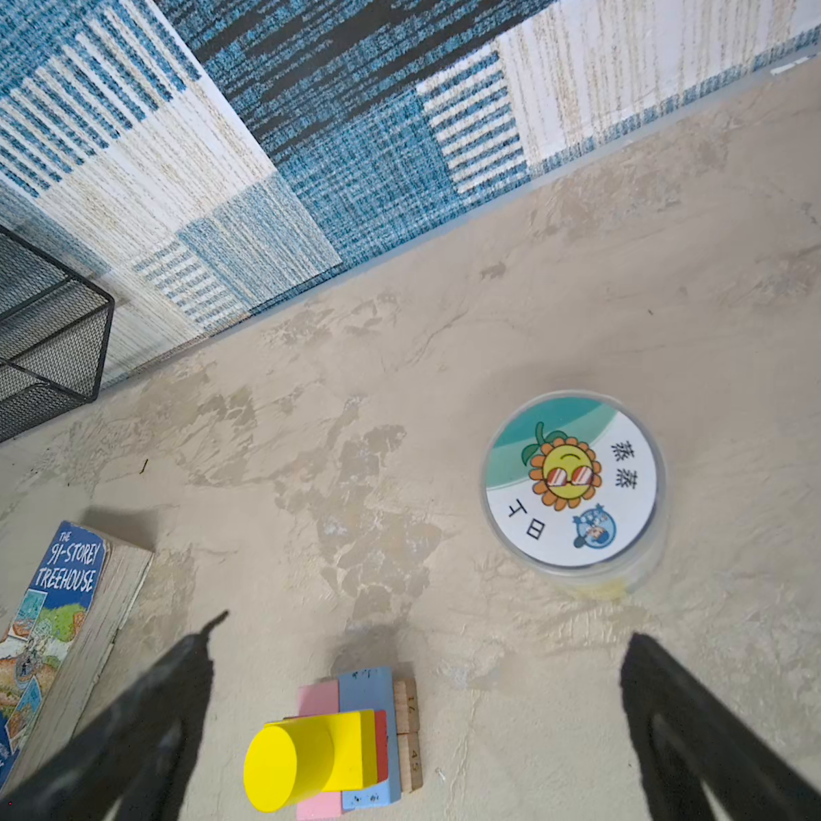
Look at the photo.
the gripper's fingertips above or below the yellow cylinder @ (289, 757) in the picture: Above
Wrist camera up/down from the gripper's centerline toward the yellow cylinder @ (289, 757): Down
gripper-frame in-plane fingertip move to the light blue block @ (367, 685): 1.1 in left, then 6.6 in down
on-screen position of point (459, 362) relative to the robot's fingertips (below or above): Above
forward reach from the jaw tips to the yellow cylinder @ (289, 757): 2.3 in
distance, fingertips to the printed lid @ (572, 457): 5.6 in
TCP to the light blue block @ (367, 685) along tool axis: 4.3 in
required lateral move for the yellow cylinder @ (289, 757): Left
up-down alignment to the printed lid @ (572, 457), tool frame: 1.1 in down
